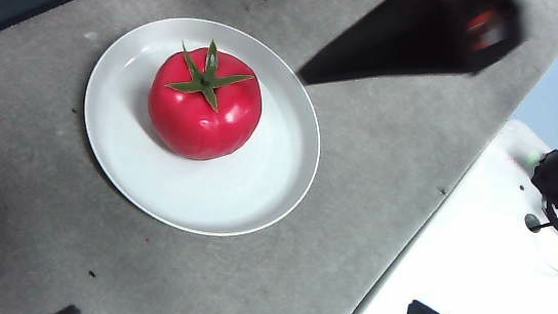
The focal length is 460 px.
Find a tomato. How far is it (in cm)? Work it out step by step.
Position in the image: (205, 104)
Endpoints: (164, 62), (244, 142)
Apparent size = sqrt((244 - 164)^2 + (142 - 62)^2) = 113 px
Real size: about 7.6 cm
Depth = focal length * real size / apparent size = 460 * 7.6 / 113 = 30.9 cm
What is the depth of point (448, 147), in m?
0.46
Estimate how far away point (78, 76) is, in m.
0.35
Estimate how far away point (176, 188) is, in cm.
34.7
